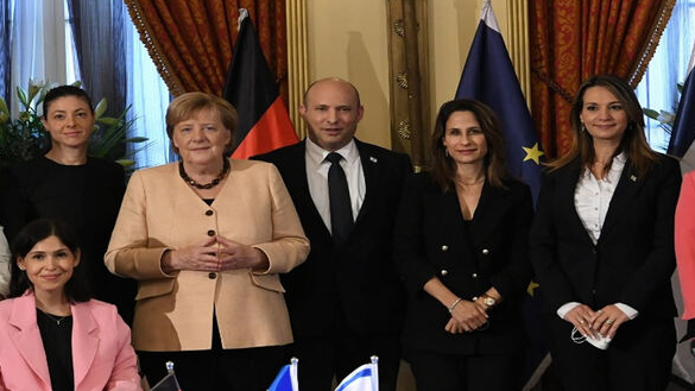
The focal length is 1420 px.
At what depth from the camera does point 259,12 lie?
633cm

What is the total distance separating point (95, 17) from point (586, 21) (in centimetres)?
222

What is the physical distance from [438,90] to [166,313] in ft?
7.32

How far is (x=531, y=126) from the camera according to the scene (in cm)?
602

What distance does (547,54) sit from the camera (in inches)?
254

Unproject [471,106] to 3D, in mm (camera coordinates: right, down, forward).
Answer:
(412, -299, 4789)

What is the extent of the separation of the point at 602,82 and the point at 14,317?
2.02m

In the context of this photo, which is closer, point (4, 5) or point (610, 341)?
point (610, 341)

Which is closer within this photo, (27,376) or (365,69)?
(27,376)

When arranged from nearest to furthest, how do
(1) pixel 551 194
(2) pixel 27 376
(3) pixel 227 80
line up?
(2) pixel 27 376 < (1) pixel 551 194 < (3) pixel 227 80

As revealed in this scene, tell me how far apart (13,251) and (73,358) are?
41cm

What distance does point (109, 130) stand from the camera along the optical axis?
6.30 metres

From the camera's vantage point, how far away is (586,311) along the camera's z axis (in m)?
4.54

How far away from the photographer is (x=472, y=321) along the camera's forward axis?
459 cm

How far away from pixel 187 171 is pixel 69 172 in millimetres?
476

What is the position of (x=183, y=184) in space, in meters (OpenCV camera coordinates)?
(-0.53, -0.03, 4.62)

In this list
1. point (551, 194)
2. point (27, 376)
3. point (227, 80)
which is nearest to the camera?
point (27, 376)

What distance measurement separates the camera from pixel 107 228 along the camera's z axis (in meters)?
4.91

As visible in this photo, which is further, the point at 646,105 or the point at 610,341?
the point at 646,105

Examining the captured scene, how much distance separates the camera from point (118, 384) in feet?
13.3

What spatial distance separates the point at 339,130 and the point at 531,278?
32.9 inches

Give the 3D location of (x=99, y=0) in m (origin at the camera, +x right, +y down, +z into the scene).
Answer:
(-1.15, -0.90, 6.50)

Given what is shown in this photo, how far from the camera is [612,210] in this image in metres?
4.63
